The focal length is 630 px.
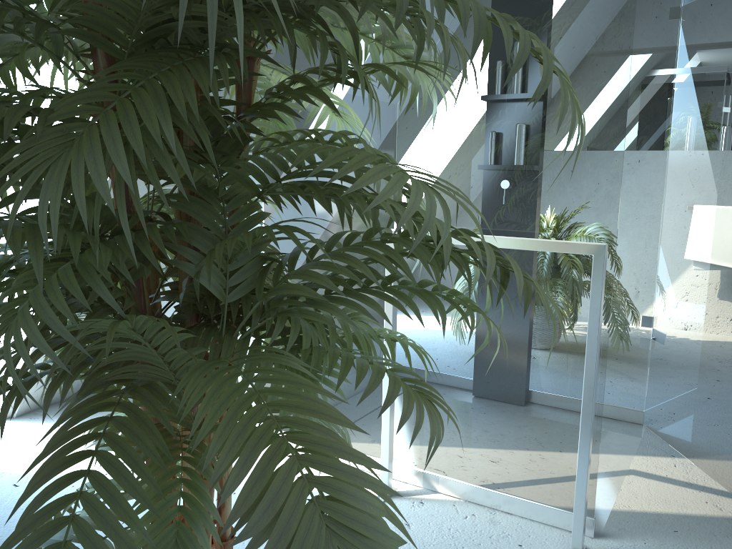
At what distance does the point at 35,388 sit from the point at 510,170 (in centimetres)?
208

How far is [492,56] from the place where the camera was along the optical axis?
181 centimetres

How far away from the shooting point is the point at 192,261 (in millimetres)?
769

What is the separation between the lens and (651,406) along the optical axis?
262 centimetres

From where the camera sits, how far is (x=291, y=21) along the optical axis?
77cm

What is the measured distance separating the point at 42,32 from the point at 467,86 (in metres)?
1.40

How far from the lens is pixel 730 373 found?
2120 millimetres

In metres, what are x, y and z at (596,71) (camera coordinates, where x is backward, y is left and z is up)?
(-1.67, -0.61, 0.54)

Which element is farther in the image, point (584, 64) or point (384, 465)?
point (384, 465)

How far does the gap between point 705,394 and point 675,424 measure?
0.24m

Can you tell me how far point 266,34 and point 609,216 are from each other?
47.1 inches

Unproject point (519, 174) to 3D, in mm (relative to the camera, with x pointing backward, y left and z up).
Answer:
(-1811, -438, 287)

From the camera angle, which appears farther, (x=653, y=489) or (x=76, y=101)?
(x=653, y=489)

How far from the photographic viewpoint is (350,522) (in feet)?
1.69

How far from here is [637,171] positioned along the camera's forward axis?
2.57 meters

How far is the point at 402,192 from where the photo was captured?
910 millimetres

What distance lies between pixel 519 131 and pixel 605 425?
1.48 metres

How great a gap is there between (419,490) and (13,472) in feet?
4.52

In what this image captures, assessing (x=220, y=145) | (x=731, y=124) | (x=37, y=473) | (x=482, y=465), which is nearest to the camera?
(x=37, y=473)

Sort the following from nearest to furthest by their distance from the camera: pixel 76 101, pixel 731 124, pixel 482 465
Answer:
pixel 76 101 < pixel 482 465 < pixel 731 124

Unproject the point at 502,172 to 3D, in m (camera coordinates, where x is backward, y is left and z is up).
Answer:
(-1.83, -0.40, 0.29)

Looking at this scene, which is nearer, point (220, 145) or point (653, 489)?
point (220, 145)

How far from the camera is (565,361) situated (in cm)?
181
